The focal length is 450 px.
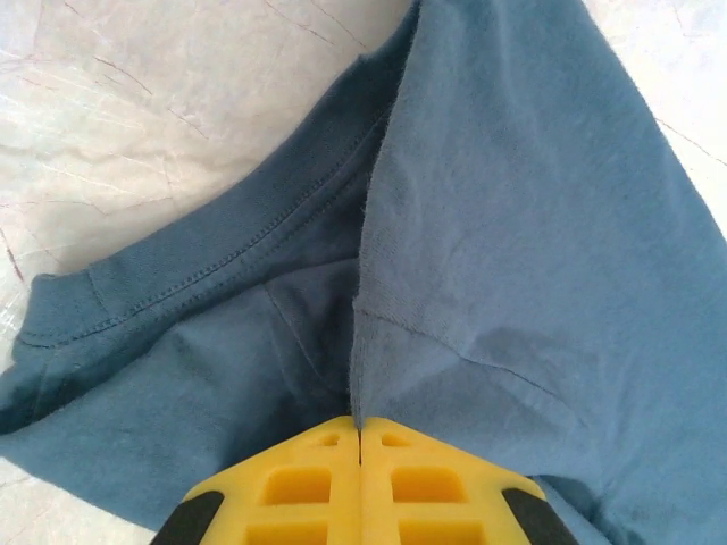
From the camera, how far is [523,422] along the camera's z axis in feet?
0.55

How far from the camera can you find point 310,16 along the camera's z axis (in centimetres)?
13.2

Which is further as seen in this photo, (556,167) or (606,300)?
(606,300)

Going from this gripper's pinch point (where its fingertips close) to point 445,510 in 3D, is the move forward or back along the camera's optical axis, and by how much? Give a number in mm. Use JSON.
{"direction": "back", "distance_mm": 34}

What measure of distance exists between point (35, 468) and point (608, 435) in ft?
0.70

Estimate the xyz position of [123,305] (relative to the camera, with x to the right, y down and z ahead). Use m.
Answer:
(-0.067, 0.009, 0.126)

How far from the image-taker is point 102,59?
0.400 feet

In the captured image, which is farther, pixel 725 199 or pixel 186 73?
pixel 725 199

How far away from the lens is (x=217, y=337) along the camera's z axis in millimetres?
131

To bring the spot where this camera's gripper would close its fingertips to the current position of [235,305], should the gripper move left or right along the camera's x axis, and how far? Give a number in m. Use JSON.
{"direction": "left", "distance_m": 0.037}

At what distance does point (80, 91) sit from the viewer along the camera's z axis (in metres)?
0.12

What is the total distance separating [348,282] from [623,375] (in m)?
0.13

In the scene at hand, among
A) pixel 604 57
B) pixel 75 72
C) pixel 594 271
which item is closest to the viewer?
pixel 75 72

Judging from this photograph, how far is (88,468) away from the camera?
128 mm

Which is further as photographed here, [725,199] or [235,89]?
[725,199]

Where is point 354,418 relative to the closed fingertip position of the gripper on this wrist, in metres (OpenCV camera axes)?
(-0.001, -0.007, -0.006)

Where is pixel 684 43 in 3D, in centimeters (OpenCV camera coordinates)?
(12.1, -8.5, 16.3)

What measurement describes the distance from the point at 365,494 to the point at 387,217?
0.09m

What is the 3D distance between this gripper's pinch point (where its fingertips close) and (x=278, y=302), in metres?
0.06

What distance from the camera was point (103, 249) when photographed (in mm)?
135

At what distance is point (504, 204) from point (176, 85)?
112mm

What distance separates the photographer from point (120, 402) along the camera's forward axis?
12.6 cm

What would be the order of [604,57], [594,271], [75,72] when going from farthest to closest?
1. [594,271]
2. [604,57]
3. [75,72]

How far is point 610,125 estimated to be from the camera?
0.16 meters

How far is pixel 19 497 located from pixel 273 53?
0.17 metres

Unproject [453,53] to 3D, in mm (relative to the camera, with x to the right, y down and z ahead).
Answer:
(29, -67, 134)

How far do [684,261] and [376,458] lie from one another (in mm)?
173
